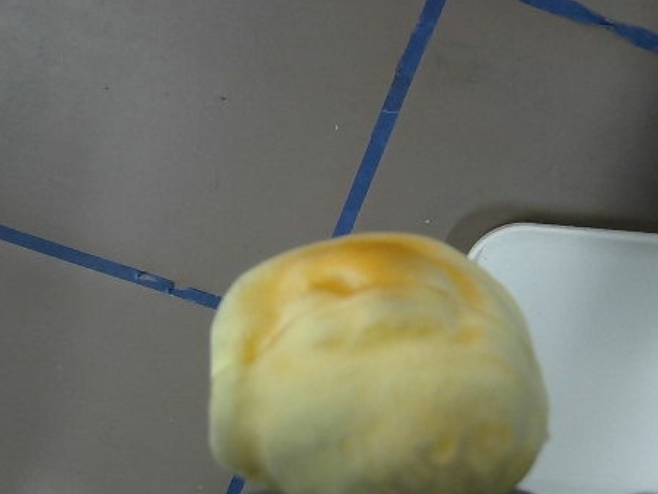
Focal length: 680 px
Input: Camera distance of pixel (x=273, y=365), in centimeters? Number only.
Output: 13.8
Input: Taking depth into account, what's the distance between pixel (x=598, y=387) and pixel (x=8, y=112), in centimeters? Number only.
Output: 40.5
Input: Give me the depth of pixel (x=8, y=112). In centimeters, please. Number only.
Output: 39.1
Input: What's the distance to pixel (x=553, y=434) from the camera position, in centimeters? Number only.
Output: 46.7
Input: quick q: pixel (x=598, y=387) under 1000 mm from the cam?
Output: yes
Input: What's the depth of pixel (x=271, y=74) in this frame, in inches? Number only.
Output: 14.9
